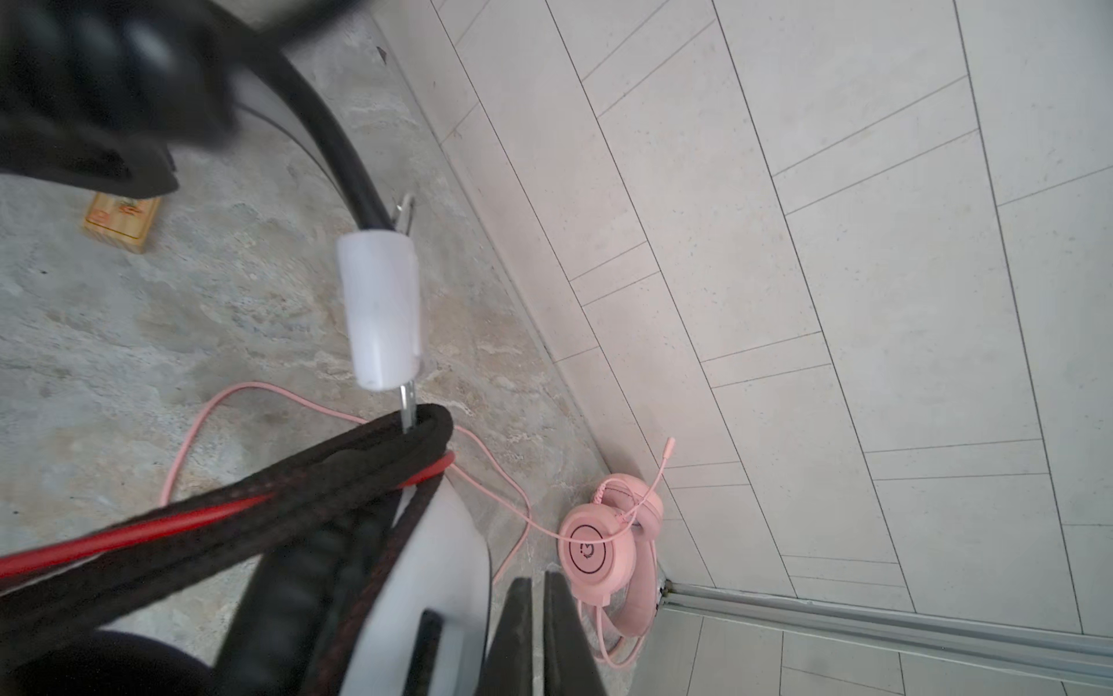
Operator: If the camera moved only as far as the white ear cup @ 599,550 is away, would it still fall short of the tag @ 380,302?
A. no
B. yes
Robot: A
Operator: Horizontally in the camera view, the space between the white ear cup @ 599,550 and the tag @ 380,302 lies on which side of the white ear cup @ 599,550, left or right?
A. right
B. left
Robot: B
